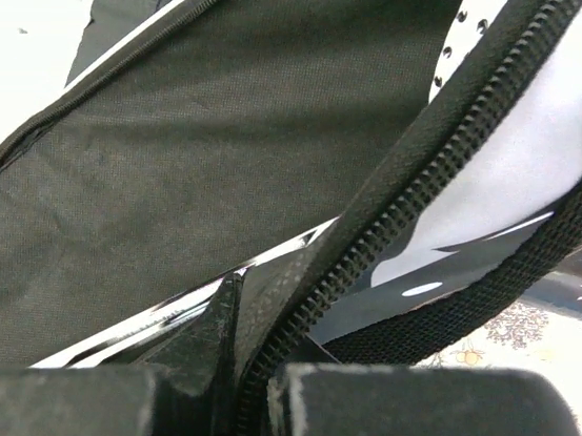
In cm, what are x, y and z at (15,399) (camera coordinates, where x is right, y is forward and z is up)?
(-2.0, 3.1, -1.3)

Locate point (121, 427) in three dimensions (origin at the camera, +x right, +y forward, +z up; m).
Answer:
(-0.012, 0.030, -0.015)

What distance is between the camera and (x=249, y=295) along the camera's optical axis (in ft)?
0.391

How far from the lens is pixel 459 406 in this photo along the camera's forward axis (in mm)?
33

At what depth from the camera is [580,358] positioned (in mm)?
362

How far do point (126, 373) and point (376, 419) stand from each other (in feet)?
0.060

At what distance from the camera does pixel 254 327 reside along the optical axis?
90 millimetres

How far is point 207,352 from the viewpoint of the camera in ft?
0.271

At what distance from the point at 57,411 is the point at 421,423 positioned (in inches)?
1.01

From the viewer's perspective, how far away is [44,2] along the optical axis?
0.394 meters

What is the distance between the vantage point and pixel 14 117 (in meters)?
0.395

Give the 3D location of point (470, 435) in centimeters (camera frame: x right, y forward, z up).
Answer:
(1.2, 3.2, -1.5)

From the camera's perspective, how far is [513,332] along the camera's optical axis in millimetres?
365

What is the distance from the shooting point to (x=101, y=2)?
39.0 centimetres
